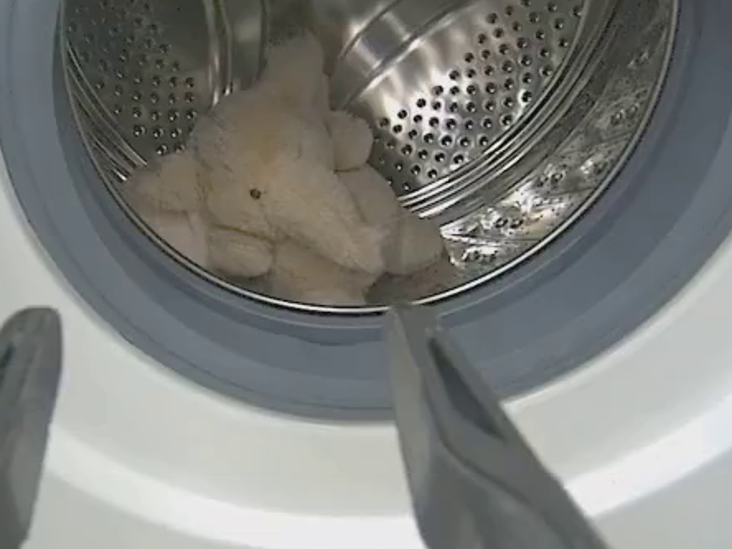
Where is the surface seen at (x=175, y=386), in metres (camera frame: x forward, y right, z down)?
(0.406, -0.101, 0.058)

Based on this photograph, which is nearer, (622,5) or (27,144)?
(27,144)

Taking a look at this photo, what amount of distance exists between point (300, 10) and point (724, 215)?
41.1cm

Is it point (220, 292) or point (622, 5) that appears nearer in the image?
point (220, 292)

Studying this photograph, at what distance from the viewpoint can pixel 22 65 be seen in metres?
0.316

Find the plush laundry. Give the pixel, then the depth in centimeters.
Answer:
(277, 201), 57.3 centimeters

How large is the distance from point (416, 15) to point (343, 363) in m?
0.389

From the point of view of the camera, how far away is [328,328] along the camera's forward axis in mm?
470

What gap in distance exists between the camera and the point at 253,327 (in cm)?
45.4

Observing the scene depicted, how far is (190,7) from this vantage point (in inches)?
24.50

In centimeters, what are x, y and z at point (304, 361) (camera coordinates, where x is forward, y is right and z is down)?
(42.6, -3.6, 4.7)

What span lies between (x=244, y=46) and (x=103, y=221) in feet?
1.004

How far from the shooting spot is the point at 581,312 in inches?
16.15

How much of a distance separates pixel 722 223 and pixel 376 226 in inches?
10.61

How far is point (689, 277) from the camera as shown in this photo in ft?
1.328

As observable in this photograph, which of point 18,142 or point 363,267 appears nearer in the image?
point 18,142

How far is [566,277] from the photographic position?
0.438m

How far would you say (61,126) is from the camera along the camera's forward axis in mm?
336
